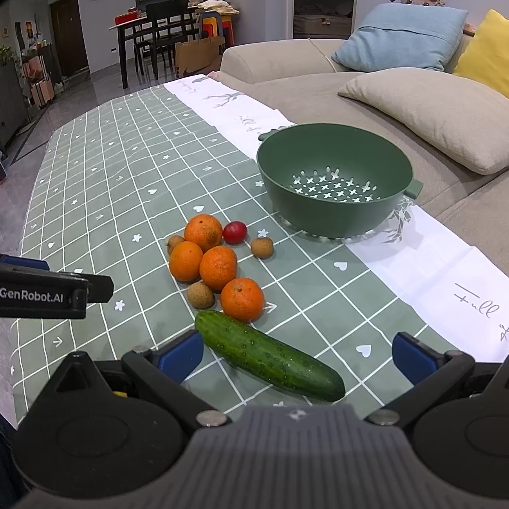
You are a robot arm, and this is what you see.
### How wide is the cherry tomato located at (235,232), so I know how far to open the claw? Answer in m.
0.030 metres

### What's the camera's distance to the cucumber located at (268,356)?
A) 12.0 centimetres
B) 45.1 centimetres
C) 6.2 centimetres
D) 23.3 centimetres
D

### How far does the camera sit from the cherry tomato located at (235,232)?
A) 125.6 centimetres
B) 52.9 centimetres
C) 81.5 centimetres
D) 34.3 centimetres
D

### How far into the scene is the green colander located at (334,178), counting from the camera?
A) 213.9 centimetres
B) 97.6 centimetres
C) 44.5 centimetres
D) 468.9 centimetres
C

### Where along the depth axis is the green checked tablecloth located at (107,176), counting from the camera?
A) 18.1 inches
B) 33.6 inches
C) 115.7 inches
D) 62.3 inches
A

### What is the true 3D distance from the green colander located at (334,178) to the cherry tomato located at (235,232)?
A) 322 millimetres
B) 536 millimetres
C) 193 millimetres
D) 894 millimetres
C

